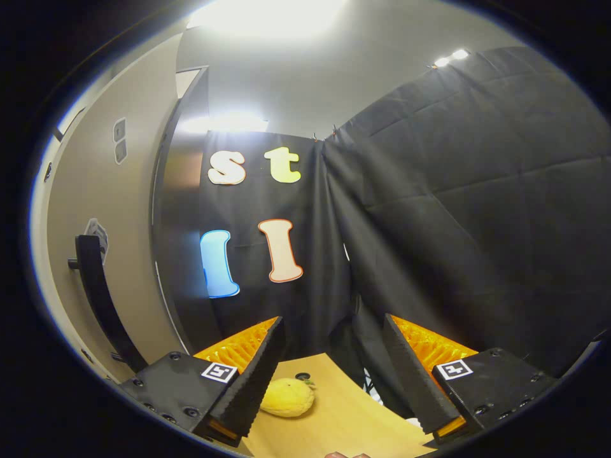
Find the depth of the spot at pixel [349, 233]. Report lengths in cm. Its depth is about 94.8 cm.
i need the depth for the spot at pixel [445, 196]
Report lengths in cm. The depth is 53.2 cm.
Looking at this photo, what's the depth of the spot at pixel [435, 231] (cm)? Roughly 55.6 cm.
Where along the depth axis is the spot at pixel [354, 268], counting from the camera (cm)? I'd estimate 91.9 cm.
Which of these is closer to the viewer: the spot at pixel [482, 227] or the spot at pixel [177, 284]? The spot at pixel [177, 284] is nearer.
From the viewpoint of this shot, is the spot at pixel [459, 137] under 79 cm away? Yes.
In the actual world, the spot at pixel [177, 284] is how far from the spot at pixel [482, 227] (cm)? The distance is about 76.3 cm.
